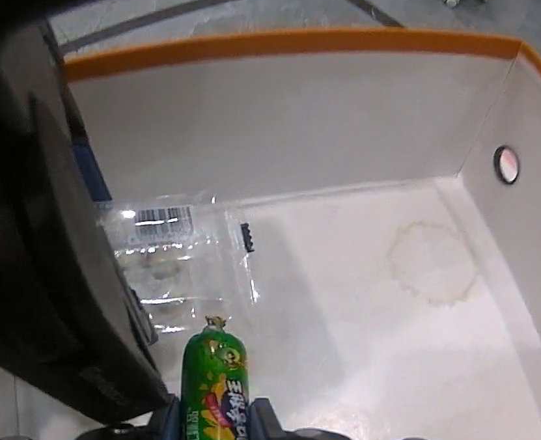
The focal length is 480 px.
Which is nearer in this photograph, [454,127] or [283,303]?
[283,303]

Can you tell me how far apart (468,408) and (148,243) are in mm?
198

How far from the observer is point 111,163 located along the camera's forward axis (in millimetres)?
291

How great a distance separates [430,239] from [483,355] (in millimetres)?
80

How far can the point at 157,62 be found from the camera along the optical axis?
0.249 meters

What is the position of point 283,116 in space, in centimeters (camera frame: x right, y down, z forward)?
(0.9, -6.4, 30.1)

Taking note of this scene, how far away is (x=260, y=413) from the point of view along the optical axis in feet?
0.370

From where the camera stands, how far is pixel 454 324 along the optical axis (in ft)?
0.860

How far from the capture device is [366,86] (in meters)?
0.297

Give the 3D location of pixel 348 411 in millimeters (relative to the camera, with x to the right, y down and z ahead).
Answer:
(41, 94, 231)

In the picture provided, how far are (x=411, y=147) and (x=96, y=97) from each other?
8.40 inches

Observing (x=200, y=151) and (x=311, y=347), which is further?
(x=200, y=151)

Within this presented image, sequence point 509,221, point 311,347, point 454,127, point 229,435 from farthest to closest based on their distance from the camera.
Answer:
point 454,127 → point 509,221 → point 311,347 → point 229,435

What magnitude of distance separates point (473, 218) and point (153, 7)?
1.189 metres

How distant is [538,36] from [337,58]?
1505mm

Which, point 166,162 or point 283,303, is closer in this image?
point 283,303

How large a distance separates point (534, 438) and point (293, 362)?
0.147 m

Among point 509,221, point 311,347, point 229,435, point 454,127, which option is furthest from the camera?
point 454,127

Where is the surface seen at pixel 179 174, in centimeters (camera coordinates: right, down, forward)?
(-5.7, -3.0, 30.4)

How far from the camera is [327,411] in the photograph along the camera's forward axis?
23.0 cm

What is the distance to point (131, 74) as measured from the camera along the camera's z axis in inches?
9.87

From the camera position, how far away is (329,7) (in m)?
1.281

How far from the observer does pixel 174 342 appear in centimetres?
24.3
